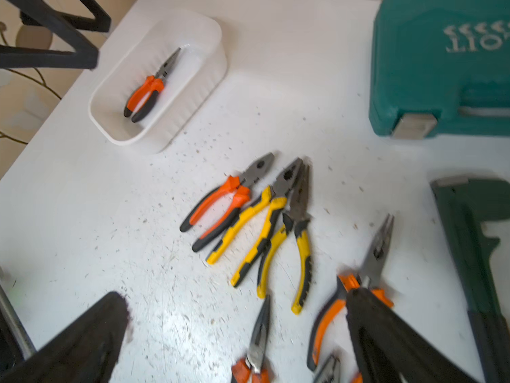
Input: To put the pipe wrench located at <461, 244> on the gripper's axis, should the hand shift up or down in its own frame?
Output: Down
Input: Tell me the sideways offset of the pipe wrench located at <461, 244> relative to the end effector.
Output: Right by 21.9cm
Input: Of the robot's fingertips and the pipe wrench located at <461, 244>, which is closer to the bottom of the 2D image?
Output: The robot's fingertips
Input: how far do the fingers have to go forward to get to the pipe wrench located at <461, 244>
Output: About 10.7cm
